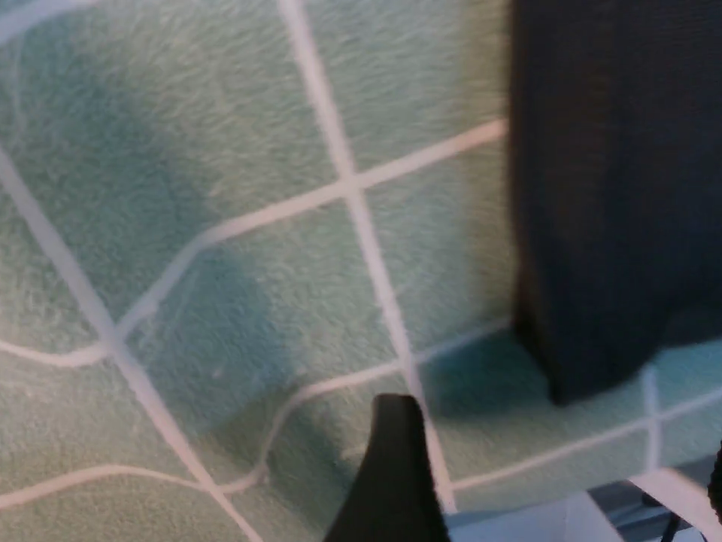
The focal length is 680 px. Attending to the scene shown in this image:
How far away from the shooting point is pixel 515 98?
104 mm

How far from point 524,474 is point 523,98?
9.1 cm

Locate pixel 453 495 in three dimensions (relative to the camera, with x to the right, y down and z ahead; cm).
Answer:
(2.1, 5.1, 15.6)

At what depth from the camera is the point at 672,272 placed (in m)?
0.132

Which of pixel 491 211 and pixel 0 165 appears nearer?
pixel 0 165

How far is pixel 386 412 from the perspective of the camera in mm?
109

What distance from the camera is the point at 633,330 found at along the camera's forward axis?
137mm

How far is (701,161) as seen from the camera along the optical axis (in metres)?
0.120

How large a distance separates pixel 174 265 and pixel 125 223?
0.034 ft

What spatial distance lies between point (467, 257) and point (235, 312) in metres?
0.041

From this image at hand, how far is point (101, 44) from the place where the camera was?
85 mm

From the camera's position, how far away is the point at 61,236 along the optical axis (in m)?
0.097

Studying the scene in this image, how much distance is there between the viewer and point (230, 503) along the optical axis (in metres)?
0.139

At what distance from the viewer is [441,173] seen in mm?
108

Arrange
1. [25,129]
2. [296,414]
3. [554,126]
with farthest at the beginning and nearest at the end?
1. [296,414]
2. [554,126]
3. [25,129]

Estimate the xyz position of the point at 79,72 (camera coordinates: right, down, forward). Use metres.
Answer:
(-0.036, -0.025, 0.086)

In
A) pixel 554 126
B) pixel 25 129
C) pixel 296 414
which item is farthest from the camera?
pixel 296 414

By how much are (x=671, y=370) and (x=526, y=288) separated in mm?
47

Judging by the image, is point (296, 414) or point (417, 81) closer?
point (417, 81)

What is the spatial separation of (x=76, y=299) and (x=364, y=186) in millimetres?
48

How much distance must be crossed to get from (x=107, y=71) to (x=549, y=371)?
9.8 centimetres

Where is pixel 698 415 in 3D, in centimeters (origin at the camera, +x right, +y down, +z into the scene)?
(7.7, 3.3, 16.1)

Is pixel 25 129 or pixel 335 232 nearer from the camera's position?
pixel 25 129
